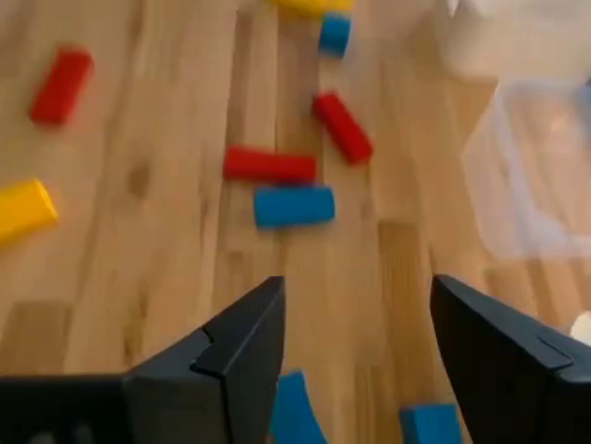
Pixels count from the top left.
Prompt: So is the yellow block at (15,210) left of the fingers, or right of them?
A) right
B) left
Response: B

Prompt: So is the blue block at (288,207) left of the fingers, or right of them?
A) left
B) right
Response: A

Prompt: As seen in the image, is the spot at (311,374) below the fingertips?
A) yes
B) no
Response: A

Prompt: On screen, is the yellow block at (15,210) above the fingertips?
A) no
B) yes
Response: B

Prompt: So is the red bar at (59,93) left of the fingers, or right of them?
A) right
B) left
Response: B

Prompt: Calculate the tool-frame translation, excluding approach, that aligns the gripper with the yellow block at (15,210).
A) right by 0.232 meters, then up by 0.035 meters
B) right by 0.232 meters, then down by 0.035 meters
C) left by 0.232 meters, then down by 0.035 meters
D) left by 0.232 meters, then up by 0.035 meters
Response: C

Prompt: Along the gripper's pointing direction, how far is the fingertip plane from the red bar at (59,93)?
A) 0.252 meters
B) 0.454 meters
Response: A

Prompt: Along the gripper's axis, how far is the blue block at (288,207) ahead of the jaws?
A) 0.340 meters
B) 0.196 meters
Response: B

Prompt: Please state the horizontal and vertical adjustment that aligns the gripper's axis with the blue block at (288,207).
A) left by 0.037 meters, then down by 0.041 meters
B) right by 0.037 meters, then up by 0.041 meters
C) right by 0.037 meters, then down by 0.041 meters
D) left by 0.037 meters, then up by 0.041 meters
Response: A

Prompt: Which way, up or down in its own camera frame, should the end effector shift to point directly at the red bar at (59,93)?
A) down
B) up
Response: B

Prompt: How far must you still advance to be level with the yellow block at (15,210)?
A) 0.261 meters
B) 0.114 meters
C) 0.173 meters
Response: C

